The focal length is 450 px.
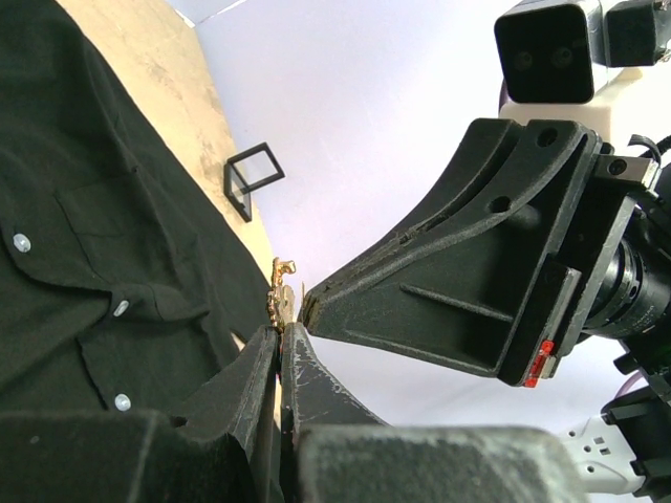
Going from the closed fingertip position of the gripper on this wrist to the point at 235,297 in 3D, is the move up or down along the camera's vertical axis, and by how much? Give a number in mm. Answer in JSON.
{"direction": "down", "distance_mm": 29}

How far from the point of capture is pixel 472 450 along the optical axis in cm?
3.2

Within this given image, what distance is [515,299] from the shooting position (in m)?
0.177

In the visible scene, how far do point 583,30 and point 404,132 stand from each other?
0.591m

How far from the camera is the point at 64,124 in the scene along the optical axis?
325 millimetres

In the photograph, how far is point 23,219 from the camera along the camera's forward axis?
0.870 ft

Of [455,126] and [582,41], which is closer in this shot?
[582,41]

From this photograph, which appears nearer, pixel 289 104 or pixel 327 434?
pixel 327 434

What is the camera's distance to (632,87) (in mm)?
192

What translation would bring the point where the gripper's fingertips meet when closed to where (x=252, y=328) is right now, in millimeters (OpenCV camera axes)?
(-88, 70, 413)

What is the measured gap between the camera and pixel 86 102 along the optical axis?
12.94 inches

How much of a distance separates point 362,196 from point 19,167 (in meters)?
0.555

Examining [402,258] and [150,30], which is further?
[150,30]

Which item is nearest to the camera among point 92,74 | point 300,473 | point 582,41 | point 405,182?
point 300,473

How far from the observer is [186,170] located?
1.712ft

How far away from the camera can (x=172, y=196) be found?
0.468 metres

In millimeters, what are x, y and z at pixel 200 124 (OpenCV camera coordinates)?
(-198, -186, 648)

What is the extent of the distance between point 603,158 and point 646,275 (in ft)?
0.271

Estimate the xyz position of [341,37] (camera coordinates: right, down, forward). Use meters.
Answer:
(0.008, -0.368, 0.778)

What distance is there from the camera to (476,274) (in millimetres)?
177

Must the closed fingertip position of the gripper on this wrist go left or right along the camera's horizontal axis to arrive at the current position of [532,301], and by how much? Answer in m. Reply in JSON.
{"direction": "right", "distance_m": 0.093}

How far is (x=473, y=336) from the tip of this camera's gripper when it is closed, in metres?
0.081

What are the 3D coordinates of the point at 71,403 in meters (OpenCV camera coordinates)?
(-0.157, 0.091, 0.254)

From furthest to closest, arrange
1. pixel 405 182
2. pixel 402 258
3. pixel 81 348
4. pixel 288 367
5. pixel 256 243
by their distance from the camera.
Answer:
pixel 405 182
pixel 256 243
pixel 81 348
pixel 402 258
pixel 288 367

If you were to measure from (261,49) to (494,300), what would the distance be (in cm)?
75.4

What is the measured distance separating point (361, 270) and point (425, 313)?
0.105 ft

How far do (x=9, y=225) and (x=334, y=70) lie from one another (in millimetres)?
633
